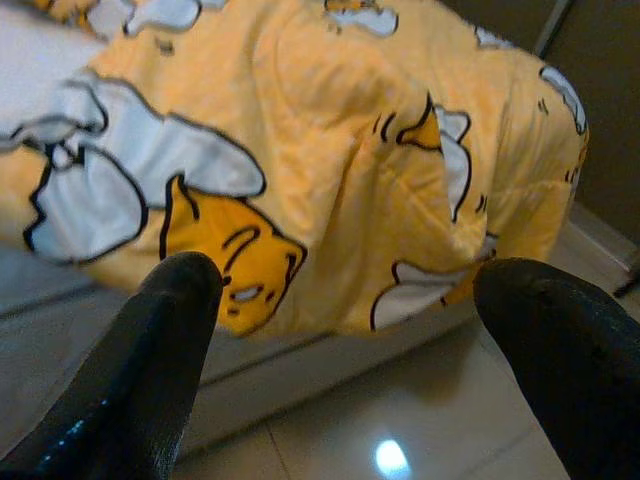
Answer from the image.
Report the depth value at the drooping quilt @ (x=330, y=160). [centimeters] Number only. 40.9
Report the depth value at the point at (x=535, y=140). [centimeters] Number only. 56.3
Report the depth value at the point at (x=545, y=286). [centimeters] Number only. 7.8
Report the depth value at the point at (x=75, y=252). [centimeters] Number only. 33.0
